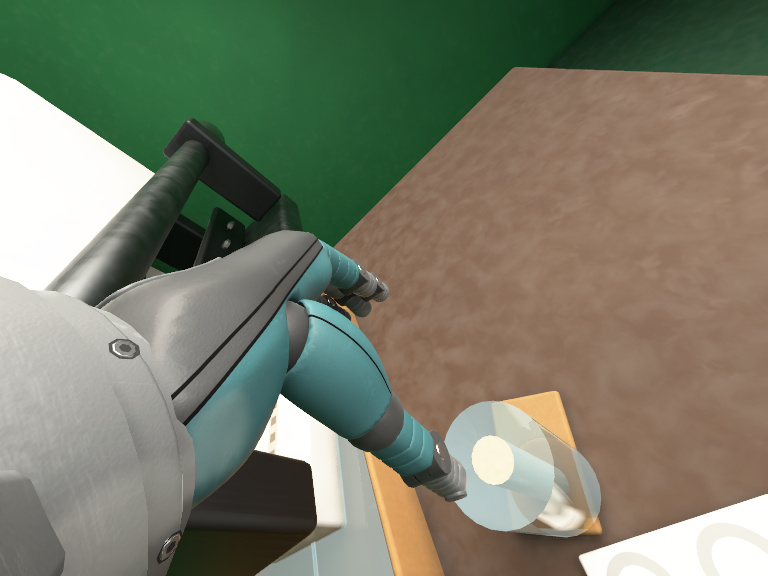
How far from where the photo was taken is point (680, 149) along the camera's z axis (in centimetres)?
50.9

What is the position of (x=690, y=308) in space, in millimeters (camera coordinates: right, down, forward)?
(386, 26, 398)

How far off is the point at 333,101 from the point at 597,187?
1.74 m

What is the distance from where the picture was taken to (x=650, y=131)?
1.837ft

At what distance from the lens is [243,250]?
0.334 ft

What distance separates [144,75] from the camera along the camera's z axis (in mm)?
1575

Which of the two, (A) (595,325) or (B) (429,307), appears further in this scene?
(B) (429,307)

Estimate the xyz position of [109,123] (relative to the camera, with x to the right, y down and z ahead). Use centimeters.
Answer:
(-142.2, -85.2, 163.8)

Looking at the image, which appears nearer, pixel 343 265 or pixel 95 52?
pixel 343 265

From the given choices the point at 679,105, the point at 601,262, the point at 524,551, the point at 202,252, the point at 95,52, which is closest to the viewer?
the point at 524,551

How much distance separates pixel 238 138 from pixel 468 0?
152.5 centimetres

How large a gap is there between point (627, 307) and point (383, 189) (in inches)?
78.79

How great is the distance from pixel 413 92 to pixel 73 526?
231.3cm

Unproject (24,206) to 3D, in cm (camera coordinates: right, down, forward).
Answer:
(-89.8, -20.4, 79.0)

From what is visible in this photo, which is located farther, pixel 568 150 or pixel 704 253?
pixel 568 150

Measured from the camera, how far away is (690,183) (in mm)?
473

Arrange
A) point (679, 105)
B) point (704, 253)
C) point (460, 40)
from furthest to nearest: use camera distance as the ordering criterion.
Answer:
point (460, 40) → point (679, 105) → point (704, 253)

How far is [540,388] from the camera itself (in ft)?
1.52

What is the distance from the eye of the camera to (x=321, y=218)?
2260 millimetres

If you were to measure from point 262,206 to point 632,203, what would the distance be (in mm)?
1227

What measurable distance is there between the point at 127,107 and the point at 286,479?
6.798 feet

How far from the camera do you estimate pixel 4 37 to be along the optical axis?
1378 mm

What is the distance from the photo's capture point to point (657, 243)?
46.0 cm
